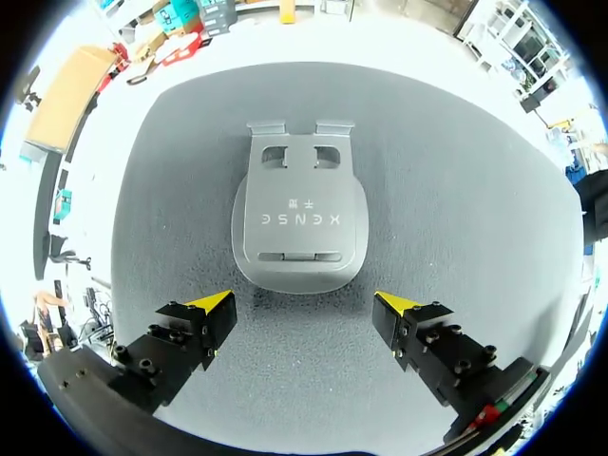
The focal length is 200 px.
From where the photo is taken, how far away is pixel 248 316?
112mm

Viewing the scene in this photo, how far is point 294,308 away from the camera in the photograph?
113 mm

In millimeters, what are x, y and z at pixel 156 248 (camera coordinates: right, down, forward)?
(-109, 19, 116)

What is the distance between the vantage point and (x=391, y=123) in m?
0.129

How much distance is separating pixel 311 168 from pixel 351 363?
0.126m

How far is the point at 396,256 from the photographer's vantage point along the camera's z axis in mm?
117

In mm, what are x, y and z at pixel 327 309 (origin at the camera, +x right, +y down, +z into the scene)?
(13, 52, 113)

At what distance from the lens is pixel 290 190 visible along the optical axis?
104 mm

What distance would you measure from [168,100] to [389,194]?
8.46 inches

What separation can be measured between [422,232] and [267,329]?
0.389ft

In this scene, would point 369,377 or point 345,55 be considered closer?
point 369,377

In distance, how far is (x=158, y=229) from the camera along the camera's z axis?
11.8cm

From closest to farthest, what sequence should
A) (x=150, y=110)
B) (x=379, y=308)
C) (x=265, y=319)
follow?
(x=379, y=308) < (x=265, y=319) < (x=150, y=110)

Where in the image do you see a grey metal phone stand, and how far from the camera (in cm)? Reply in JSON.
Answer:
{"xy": [299, 221], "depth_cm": 10.1}

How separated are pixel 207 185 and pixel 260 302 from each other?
0.275 feet

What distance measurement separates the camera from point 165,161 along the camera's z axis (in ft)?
0.411

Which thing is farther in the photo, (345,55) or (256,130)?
(345,55)

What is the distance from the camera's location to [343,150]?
10.7cm
